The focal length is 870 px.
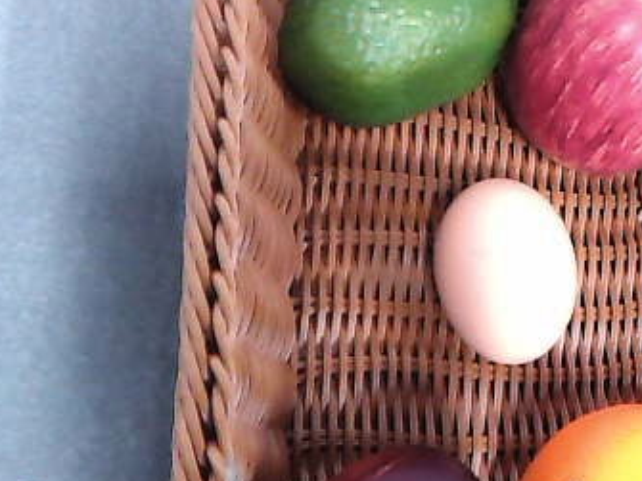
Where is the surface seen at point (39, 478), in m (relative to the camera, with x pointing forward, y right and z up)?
(0.258, -0.081, -0.069)

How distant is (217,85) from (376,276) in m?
0.083

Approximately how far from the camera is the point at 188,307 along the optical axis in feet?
0.717

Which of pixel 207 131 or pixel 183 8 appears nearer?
pixel 207 131

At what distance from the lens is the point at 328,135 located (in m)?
0.301

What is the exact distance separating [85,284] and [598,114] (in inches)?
6.61

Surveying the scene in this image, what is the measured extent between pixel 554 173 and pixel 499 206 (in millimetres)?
59

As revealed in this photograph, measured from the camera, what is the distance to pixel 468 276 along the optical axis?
0.258 meters

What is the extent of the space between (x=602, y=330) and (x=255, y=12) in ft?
0.509

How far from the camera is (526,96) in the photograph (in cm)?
28.6

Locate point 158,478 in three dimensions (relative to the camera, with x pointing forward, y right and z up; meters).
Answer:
(0.263, -0.049, -0.071)

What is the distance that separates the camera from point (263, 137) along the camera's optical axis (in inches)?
10.15

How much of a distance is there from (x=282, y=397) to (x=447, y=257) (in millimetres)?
66

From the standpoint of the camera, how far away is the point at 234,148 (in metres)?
0.233

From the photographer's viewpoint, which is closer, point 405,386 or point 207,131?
point 207,131

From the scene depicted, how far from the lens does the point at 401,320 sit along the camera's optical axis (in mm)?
284

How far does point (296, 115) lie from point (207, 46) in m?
0.055

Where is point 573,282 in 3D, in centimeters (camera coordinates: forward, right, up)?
(26.2, 7.8, -1.3)

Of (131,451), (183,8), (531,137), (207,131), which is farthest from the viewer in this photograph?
(183,8)

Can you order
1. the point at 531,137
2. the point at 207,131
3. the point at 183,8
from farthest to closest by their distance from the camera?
the point at 183,8
the point at 531,137
the point at 207,131

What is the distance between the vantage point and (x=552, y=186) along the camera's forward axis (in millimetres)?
310

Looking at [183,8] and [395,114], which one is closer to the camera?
[395,114]

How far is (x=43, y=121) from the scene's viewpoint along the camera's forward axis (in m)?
0.296
